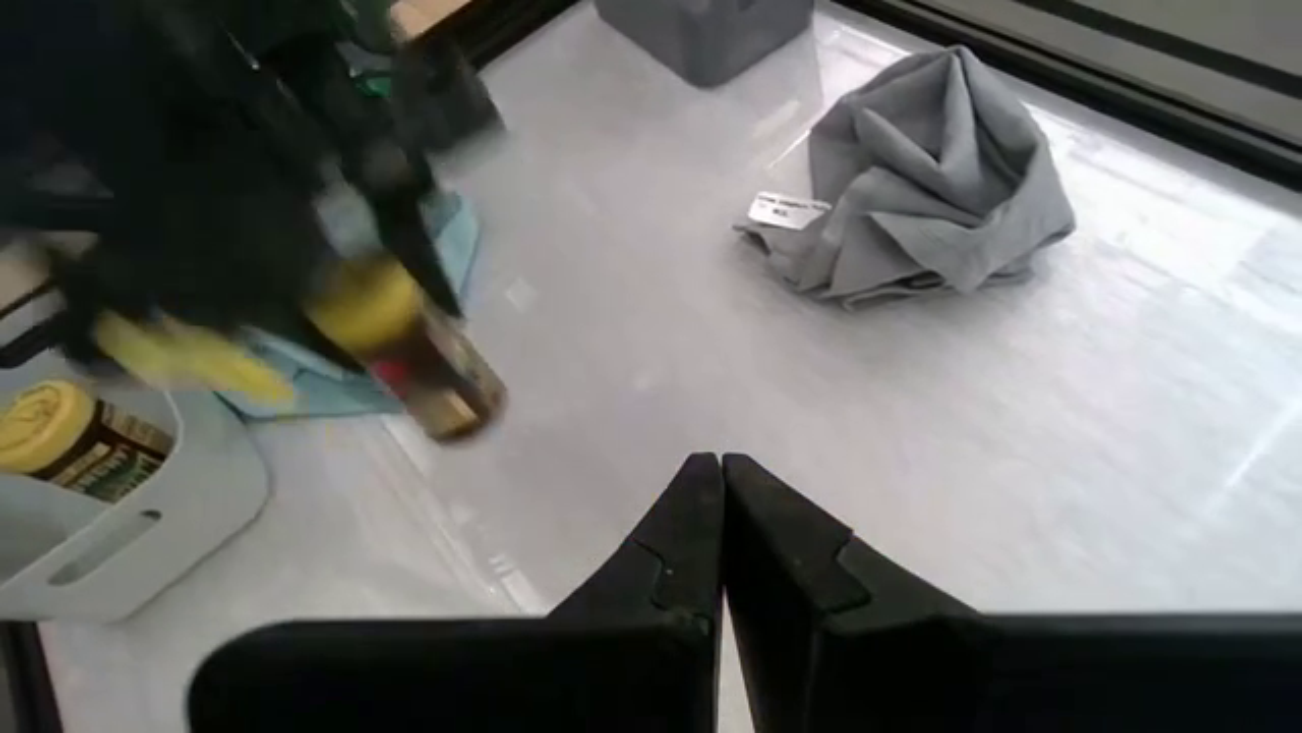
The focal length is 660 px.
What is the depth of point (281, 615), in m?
0.376
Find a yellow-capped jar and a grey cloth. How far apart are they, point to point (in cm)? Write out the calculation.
Yellow-capped jar: at (78, 444), depth ≈ 33.3 cm
Grey cloth: at (938, 184), depth ≈ 35.8 cm
Difference in the image plane ≈ 47.2 cm
Depth difference = 35.8 − 33.3 = 2.5 cm
Straight-line distance = √(difference in the image plane² + depth difference²) = √(47.2² + 2.5²) = 47.3 cm
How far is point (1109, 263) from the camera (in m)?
0.389
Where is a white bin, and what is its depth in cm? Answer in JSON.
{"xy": [110, 538], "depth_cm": 36.4}
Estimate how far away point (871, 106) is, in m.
0.431
